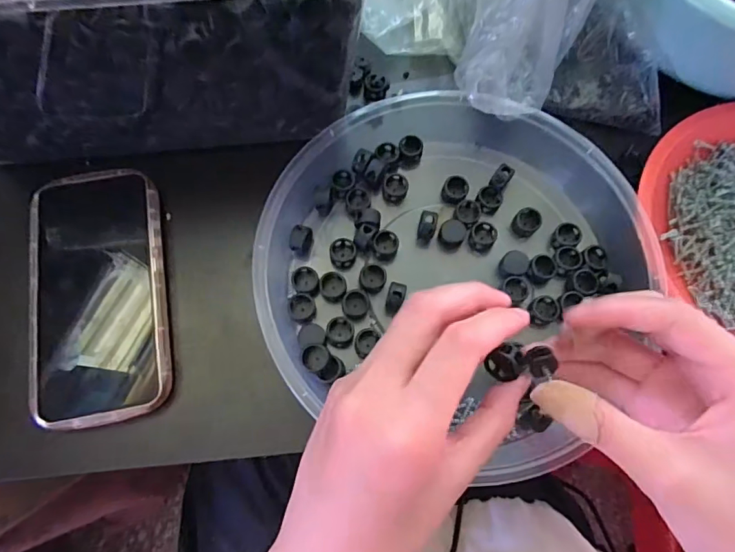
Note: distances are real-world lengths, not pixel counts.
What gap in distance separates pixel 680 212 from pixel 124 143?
376 mm

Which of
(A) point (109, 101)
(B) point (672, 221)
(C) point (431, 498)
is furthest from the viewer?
(B) point (672, 221)

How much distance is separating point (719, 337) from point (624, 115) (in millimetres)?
211

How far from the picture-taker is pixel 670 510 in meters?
0.184

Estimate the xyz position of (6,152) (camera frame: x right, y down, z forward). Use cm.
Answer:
(-24.3, -8.3, 32.0)

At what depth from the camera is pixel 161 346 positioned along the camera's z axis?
28.7 cm

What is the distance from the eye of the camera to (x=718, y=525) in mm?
175

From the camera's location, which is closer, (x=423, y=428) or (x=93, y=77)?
(x=423, y=428)

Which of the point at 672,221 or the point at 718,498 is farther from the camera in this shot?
the point at 672,221

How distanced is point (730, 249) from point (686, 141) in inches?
3.06

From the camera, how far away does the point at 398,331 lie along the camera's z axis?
18.7cm

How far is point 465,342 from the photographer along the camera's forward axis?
0.180 metres

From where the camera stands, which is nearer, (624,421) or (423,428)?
(423,428)

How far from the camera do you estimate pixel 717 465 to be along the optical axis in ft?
0.582

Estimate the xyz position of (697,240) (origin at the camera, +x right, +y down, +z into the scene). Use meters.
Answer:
(0.215, -0.023, 0.310)

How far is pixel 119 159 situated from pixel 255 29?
173 millimetres

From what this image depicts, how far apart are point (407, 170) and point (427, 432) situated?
215 mm

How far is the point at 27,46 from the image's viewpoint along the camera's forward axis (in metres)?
0.227

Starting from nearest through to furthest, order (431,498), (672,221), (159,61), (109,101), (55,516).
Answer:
1. (431,498)
2. (159,61)
3. (109,101)
4. (672,221)
5. (55,516)

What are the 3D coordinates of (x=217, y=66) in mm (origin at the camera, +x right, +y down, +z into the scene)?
(-79, -111, 252)

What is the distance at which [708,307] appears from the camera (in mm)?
295

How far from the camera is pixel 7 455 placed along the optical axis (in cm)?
30.0

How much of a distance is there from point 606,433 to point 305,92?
24.1 cm
